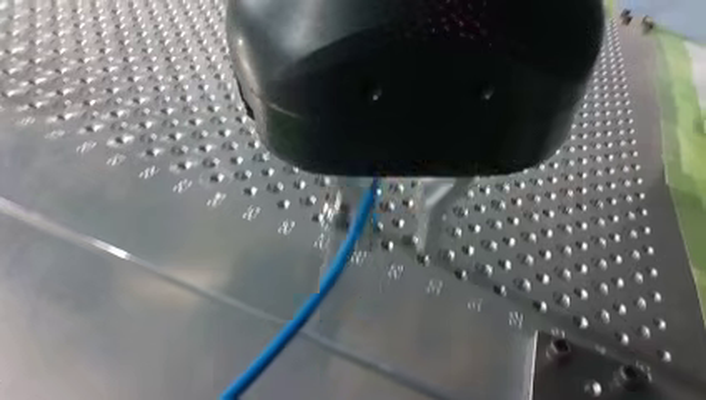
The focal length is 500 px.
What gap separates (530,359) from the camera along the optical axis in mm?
220

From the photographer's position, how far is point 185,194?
0.261 m

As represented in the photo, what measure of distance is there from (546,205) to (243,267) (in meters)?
0.191

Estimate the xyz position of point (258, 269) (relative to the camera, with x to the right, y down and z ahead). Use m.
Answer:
(-0.046, 0.025, 0.232)

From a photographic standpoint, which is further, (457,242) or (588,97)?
(588,97)

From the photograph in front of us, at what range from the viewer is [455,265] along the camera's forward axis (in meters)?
0.258

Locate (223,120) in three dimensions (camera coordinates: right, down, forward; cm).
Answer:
(-8.5, -6.0, 32.1)

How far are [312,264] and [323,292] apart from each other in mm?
18

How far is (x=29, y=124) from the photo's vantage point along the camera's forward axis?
0.280 m

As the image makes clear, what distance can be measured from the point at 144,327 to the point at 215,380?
0.037 metres

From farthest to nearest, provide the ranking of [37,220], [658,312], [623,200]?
[623,200] > [658,312] > [37,220]

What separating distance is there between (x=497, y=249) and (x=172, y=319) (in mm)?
167

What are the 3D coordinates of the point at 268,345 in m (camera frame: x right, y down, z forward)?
(-0.036, 0.052, 0.203)

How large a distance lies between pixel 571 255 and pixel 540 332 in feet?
0.233

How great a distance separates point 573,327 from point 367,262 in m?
0.103

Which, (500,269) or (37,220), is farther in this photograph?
(500,269)

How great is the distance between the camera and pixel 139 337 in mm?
195

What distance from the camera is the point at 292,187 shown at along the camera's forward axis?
11.10 inches

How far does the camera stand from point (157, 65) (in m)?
0.354

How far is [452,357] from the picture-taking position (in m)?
0.215

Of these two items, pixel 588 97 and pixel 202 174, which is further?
pixel 588 97

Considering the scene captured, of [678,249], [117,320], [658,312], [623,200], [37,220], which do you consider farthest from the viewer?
[623,200]

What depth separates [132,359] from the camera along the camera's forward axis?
18.7 cm
